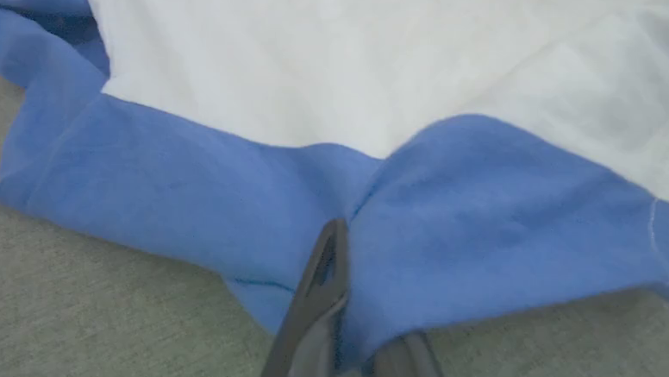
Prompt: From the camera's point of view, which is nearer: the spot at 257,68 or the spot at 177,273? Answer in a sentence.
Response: The spot at 177,273 is the nearer one.

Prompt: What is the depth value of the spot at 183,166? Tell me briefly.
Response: Roughly 0.166 m.

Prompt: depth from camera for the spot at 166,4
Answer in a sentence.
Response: It's roughly 0.239 m from the lens.

